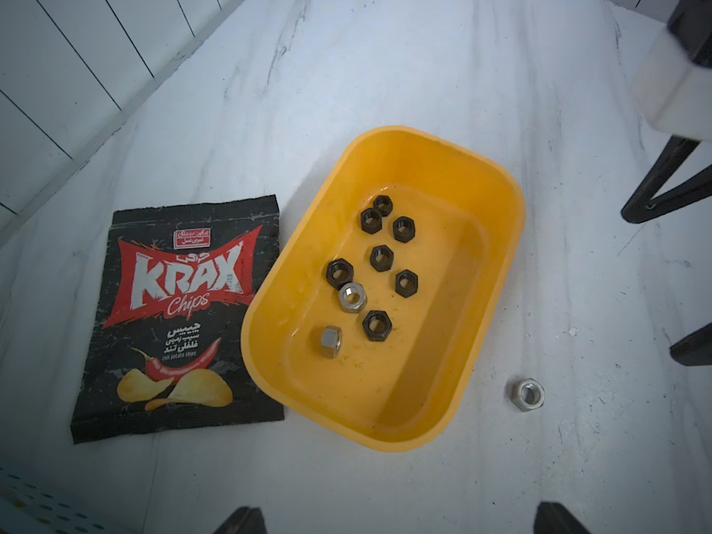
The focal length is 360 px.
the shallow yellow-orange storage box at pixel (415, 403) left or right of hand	right
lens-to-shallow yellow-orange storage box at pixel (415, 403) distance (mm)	298
